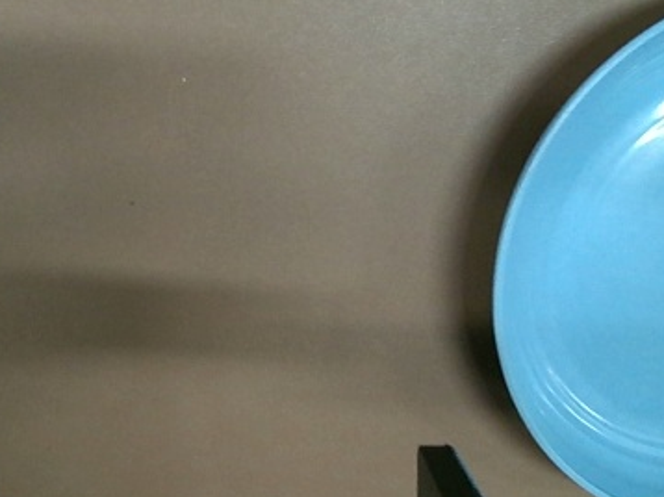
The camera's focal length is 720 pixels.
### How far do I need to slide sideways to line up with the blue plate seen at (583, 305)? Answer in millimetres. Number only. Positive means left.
-131

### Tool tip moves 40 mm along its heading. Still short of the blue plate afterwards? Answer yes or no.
yes

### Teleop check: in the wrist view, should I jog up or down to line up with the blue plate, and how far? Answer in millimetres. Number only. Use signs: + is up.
9

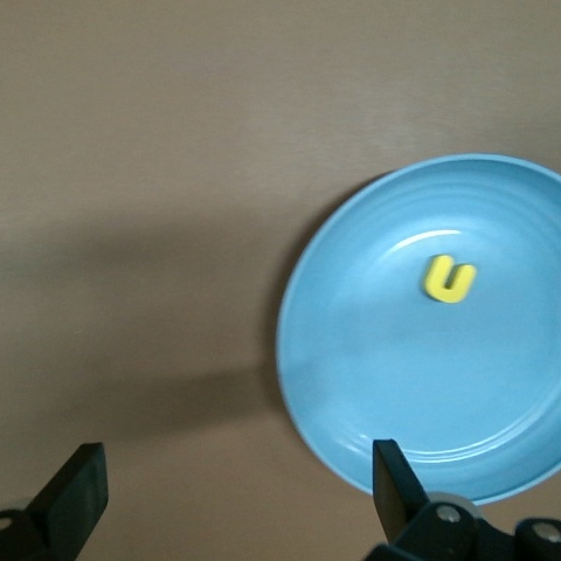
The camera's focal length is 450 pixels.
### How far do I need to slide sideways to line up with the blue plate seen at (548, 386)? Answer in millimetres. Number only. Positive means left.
-176

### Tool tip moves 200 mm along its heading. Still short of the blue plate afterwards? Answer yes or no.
no

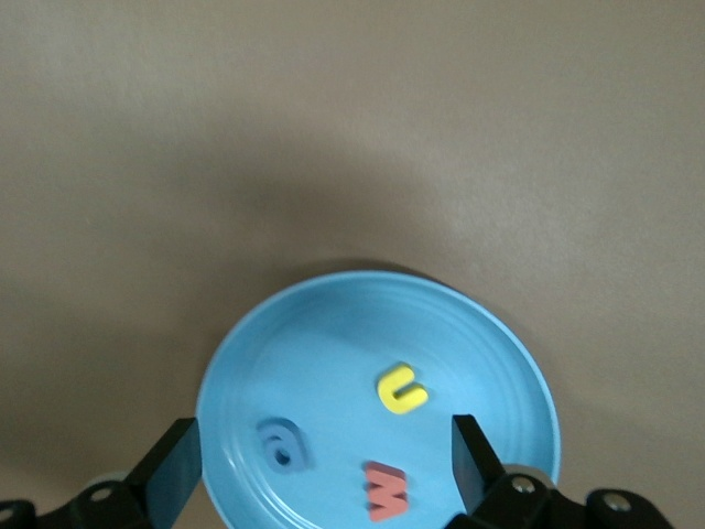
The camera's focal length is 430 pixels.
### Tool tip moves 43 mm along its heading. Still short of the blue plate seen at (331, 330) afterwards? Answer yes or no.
yes

